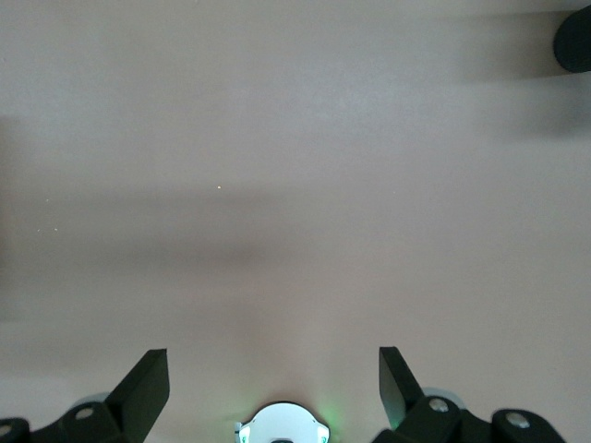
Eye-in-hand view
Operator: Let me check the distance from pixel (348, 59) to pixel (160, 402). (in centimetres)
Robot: I'd say 57.5 cm.
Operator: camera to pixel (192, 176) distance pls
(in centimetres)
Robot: Around 63.0 cm.
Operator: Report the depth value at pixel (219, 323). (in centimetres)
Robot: Around 69.9 cm.
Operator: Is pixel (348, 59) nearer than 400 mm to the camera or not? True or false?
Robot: False
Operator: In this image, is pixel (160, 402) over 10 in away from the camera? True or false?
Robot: False
